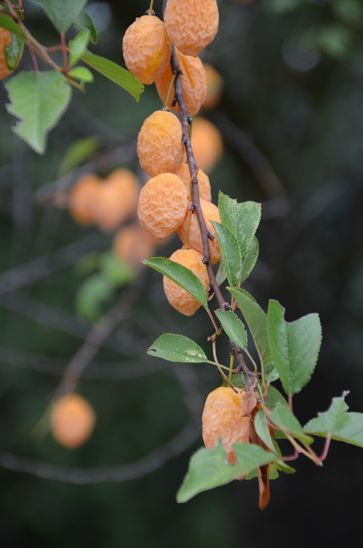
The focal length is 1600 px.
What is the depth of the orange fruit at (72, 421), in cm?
181.3
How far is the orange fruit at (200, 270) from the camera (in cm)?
65.0
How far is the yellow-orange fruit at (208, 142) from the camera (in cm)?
185.4
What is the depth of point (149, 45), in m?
0.66
